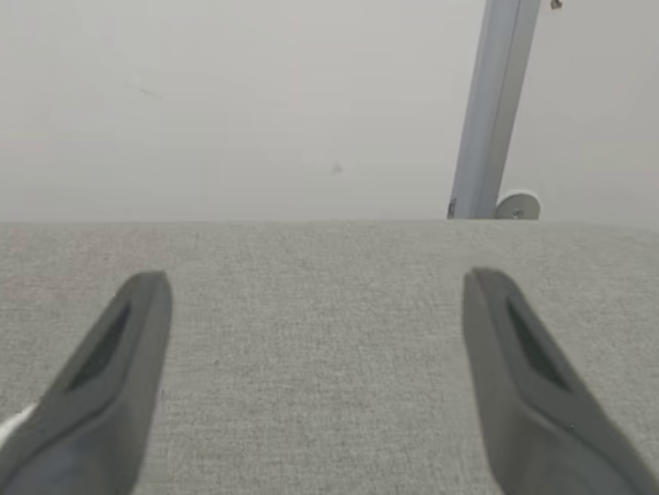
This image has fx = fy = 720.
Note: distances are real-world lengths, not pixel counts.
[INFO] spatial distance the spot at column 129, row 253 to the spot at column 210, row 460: 14.3 cm.
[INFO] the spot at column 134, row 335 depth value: 9.0 cm.
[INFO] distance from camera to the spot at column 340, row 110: 53.3 cm.
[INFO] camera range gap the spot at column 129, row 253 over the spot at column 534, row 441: 28.8 cm.
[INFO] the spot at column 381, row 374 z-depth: 31.0 cm.
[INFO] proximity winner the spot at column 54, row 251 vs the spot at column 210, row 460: The spot at column 210, row 460.
